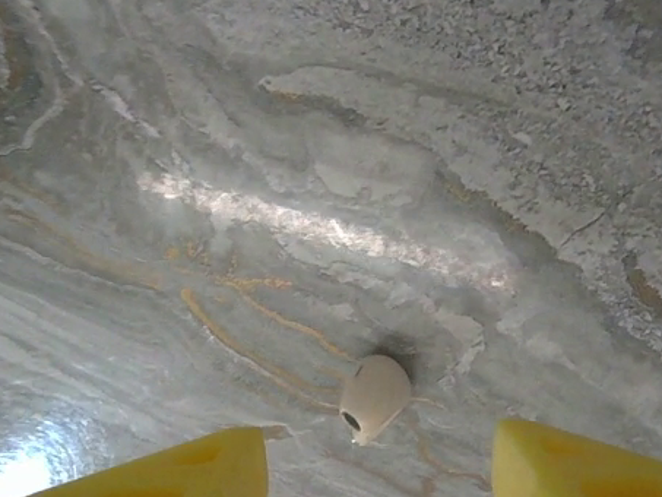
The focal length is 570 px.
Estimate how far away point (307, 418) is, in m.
0.16
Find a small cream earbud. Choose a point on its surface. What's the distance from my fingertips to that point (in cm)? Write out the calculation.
Where the fingertips would meet: pixel (380, 450), depth ≈ 9.4 cm
Small cream earbud: pixel (376, 393), depth ≈ 13.4 cm
Forward = object depth − fingertip depth = 13.4 − 9.4 = 4.0 cm
Right of the fingertips ≈ 0.0 cm
Down from the fingertips ≈ 0.2 cm
Distance = √(forward² + right² + down²) = √(4.0² + 0.0² + 0.2²) = 4.0 cm
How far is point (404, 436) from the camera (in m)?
0.15
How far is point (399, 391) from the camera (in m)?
0.14
